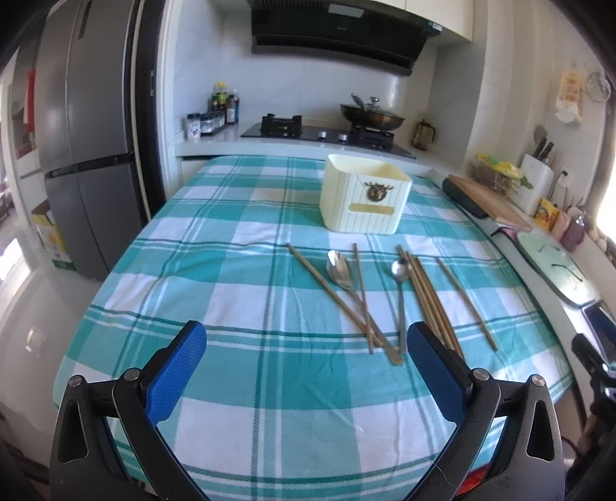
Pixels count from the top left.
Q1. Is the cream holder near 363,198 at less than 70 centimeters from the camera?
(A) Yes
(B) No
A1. A

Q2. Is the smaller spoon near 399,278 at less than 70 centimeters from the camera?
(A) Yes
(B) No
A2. A

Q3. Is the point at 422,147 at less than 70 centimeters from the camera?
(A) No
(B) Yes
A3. A

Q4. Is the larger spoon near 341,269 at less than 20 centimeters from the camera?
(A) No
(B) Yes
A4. A

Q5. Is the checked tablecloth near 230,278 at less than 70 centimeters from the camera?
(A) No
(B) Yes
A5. B

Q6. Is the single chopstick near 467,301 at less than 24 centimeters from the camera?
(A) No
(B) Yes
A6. A

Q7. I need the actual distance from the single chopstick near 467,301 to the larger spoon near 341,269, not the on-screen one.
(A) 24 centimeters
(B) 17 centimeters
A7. A

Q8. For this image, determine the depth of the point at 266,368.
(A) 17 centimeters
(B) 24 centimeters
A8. B

